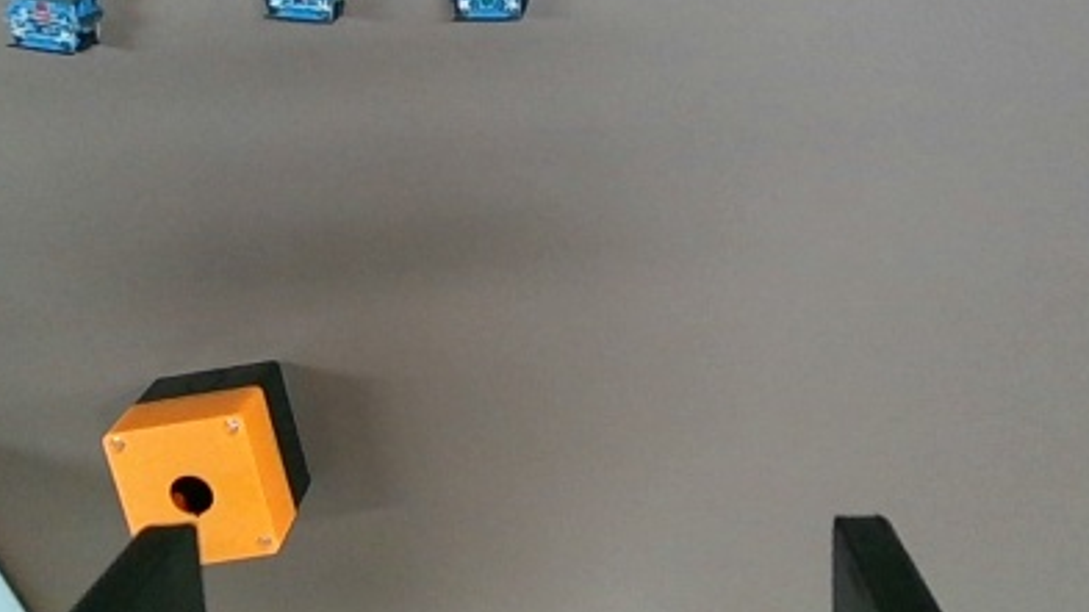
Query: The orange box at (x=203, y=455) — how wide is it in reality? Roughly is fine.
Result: About 89 mm across.
